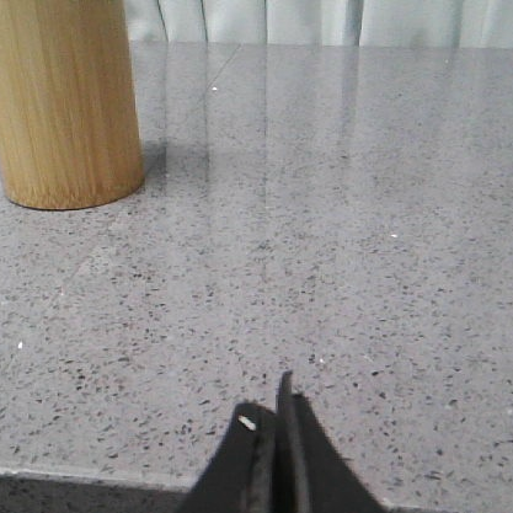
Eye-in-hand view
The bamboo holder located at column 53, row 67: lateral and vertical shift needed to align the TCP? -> left: 10.6 cm / up: 6.4 cm
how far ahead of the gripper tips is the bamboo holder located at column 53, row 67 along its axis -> about 21.4 cm
